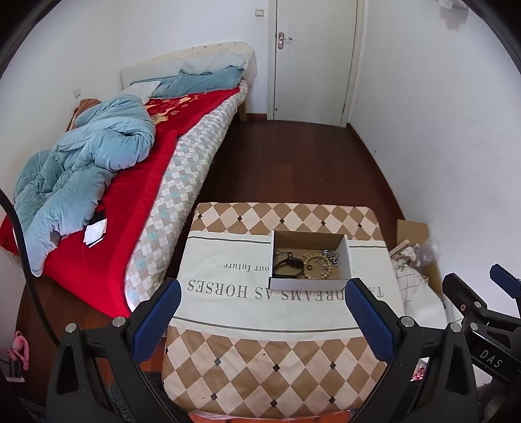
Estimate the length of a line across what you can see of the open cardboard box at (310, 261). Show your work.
Physical size ≈ 13.8 cm
Edges: (309, 291), (312, 232)
Size in pixels = √((312 − 309)² + (291 − 232)²) = 59 px
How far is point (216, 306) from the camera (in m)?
0.410
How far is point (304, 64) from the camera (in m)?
1.541
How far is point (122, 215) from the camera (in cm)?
50.5
